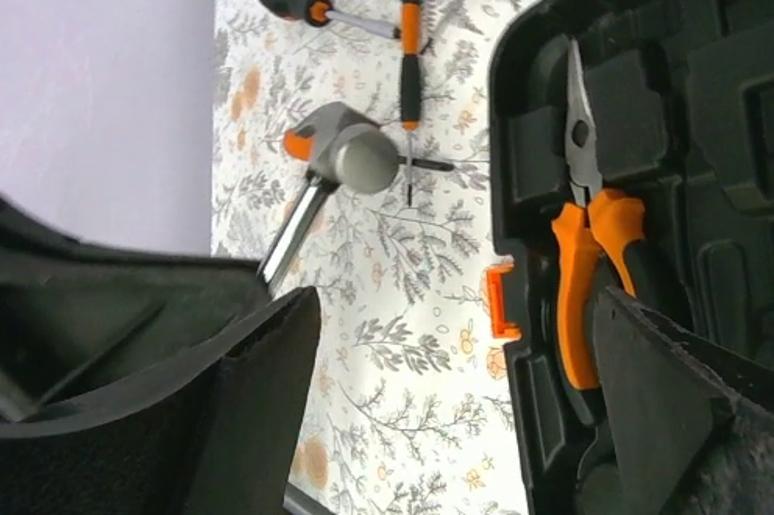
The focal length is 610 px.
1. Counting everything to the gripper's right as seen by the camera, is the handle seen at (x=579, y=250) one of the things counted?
yes
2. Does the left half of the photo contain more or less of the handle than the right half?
less
